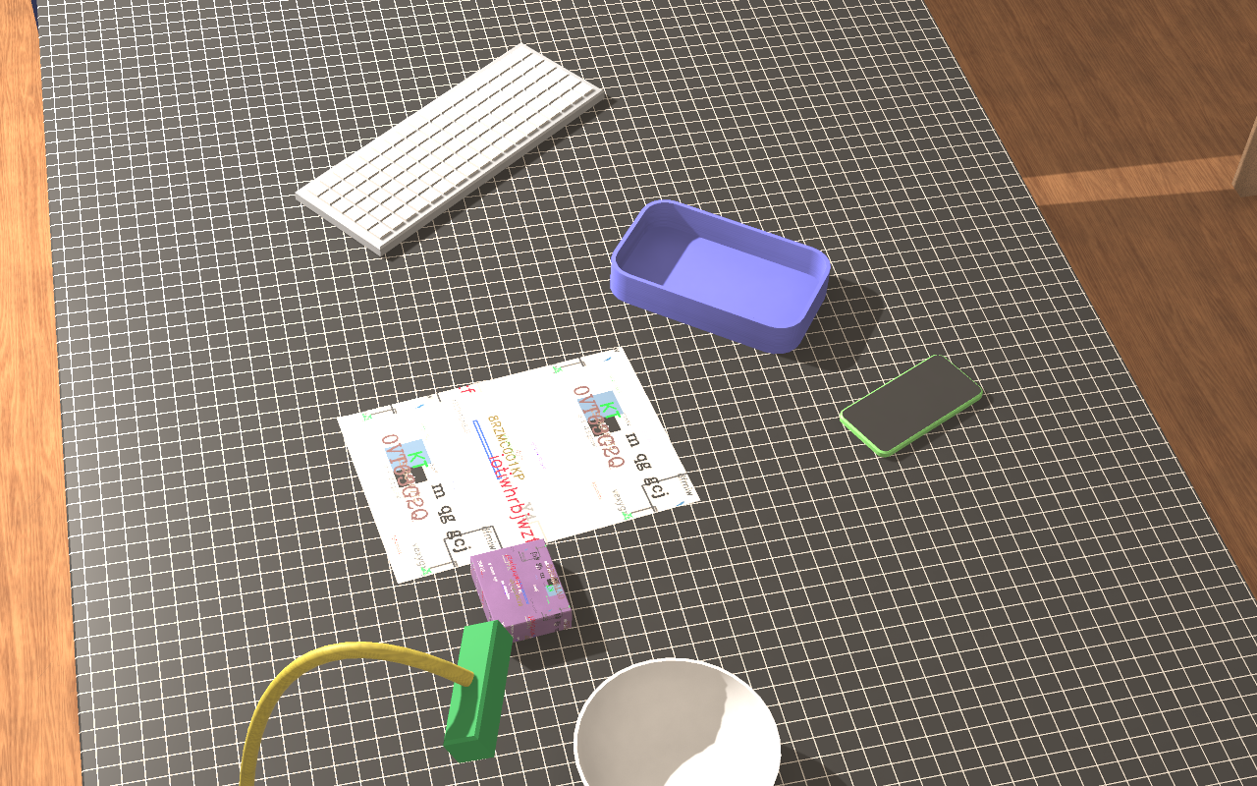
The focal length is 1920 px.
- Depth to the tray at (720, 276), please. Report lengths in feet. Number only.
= 6.6
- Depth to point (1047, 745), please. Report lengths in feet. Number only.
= 5.4
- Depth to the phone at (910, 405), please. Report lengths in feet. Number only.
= 6.2
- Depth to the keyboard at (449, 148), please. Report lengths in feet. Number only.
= 6.9
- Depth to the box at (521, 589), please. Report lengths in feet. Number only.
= 5.6
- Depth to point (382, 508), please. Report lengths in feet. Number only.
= 5.9
